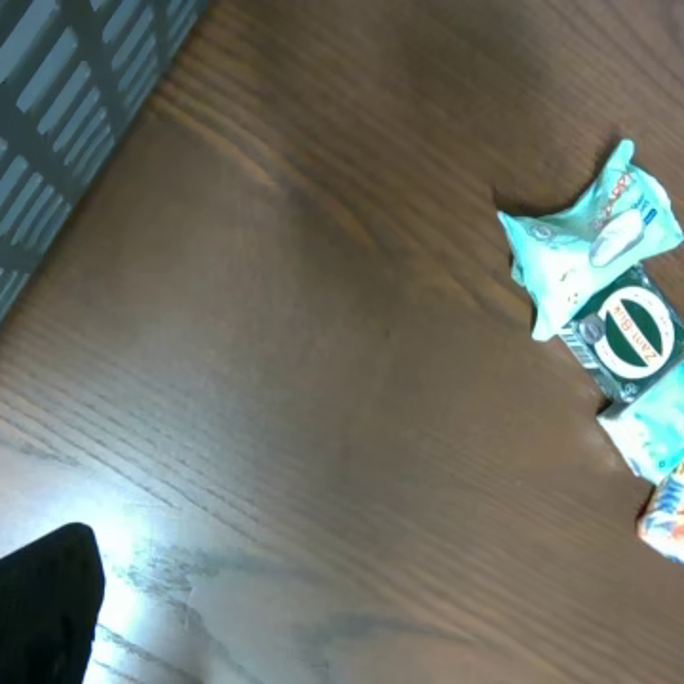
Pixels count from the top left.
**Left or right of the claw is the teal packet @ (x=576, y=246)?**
My answer: right.

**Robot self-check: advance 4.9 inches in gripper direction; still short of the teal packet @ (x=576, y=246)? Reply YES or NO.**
YES

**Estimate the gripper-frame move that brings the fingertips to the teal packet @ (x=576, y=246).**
Go 4.1 inches right, 1.3 inches down and 10.6 inches forward.

